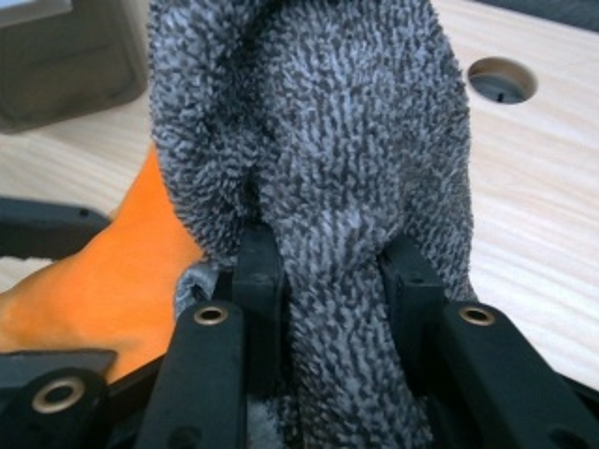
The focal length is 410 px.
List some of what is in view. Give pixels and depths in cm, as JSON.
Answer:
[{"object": "grey cloth", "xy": [337, 169], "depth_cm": 7.6}, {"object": "orange plush", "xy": [113, 281], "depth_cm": 10.3}]

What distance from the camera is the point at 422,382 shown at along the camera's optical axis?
0.252 feet

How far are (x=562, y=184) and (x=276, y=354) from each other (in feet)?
0.85

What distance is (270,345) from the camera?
0.236 feet

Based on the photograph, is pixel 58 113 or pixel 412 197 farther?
pixel 58 113

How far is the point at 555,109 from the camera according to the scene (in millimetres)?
293

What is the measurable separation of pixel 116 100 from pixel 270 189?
0.853ft

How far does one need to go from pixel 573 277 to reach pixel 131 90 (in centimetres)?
30.9

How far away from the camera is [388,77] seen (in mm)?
78

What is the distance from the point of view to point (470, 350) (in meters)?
0.06

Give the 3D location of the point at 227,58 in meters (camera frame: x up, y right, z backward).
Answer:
(0.029, -0.013, -0.072)

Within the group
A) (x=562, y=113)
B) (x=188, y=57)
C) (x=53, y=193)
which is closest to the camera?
(x=188, y=57)

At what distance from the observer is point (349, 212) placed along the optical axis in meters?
0.08

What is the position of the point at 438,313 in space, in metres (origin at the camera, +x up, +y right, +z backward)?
(-0.016, 0.025, -0.073)

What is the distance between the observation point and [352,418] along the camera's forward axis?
0.07 metres

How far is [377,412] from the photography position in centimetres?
7.2

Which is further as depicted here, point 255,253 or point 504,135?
point 504,135

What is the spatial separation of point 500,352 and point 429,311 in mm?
15
